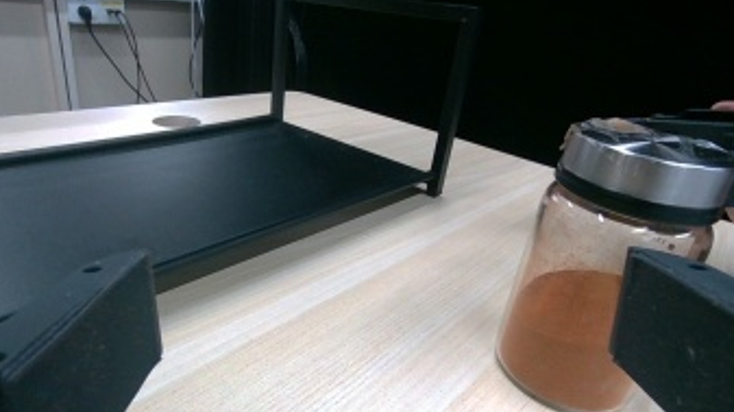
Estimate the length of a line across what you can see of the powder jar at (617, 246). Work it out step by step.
Actual size ≈ 10.9 cm
Opposite edges: (558, 409), (658, 134)
Apparent size = sqrt((658 - 558)^2 + (409 - 134)^2) = 293 px
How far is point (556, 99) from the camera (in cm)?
96.3
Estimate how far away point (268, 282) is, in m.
0.250
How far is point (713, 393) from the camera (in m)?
0.072
